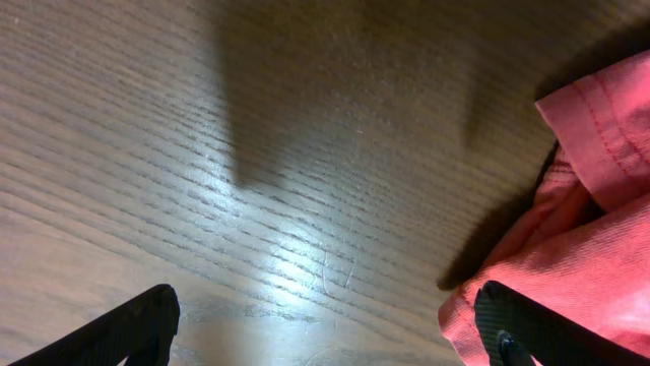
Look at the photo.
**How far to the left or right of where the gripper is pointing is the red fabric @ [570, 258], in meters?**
Right: 0.087 m

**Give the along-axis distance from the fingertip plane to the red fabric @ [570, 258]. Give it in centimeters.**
2.2 cm

